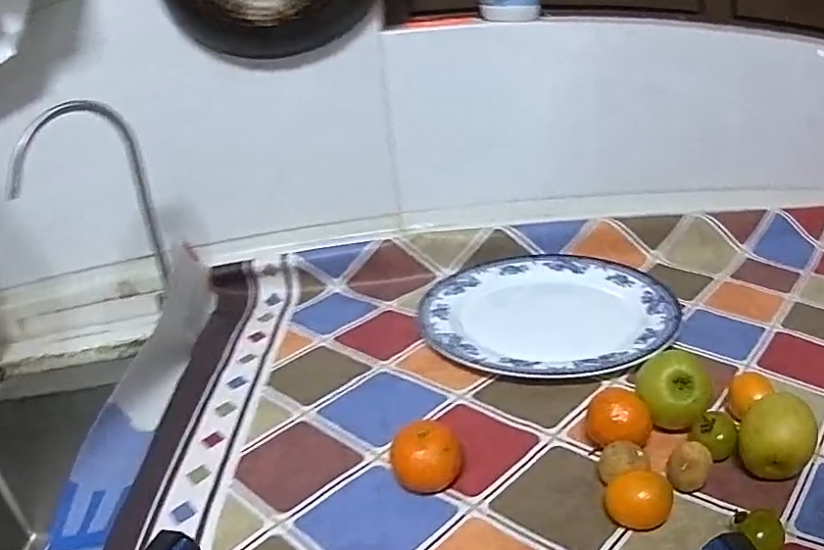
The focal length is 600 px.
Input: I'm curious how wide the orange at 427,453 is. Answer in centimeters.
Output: approximately 4.0 centimeters
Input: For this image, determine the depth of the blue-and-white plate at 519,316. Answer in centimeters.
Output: approximately 51.2 centimeters
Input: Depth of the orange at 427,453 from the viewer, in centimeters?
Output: approximately 32.9 centimeters
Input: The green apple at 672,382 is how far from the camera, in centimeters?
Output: approximately 35.0 centimeters
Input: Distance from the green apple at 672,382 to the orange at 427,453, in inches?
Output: approximately 6.1 inches
